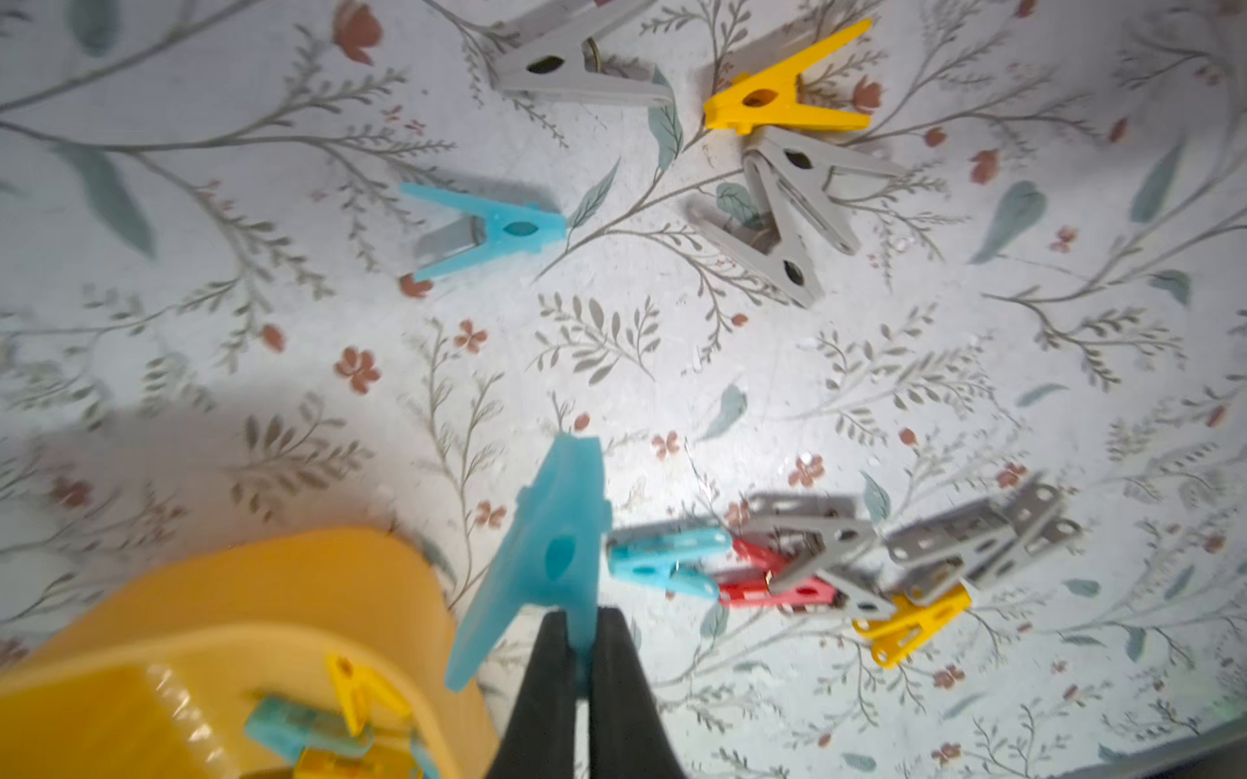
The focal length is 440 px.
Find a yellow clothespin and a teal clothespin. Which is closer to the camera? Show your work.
Yellow clothespin: pixel (906, 631), depth ≈ 23.1 cm
Teal clothespin: pixel (643, 561), depth ≈ 19.9 cm
Comparison: 19.9 < 23.1
Closer to the camera: teal clothespin
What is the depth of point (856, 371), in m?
0.19
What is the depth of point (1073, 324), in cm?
19.2
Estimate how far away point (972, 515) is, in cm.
22.0
